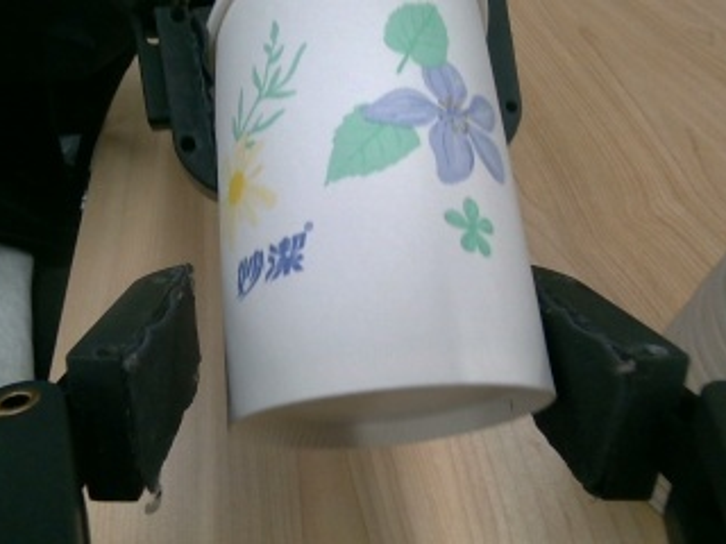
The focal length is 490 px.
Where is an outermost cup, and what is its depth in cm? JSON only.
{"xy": [386, 341], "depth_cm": 5.9}
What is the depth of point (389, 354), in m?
0.059
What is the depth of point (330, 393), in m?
0.067
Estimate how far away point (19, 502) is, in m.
0.048
